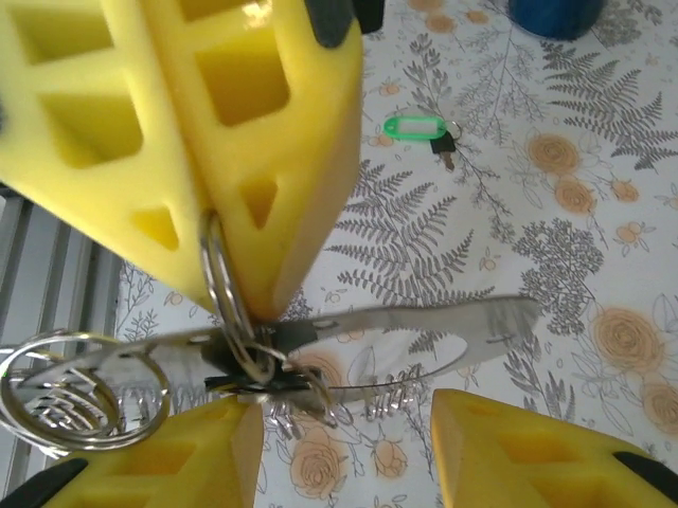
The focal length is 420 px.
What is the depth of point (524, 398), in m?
0.233
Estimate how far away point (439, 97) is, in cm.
34.6
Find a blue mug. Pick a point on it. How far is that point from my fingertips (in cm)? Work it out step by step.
Where the fingertips would meet: at (347, 411), depth ≈ 9.3 cm
Blue mug: at (564, 20), depth ≈ 36.2 cm
Forward = object depth - fingertip depth = 36.2 - 9.3 = 26.9 cm
Right of the fingertips ≈ 19.5 cm
Down from the fingertips ≈ -24.2 cm
Distance = √(forward² + right² + down²) = √(26.9² + 19.5² + (-24.2)²) = 41.1 cm
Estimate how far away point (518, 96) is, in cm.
34.8
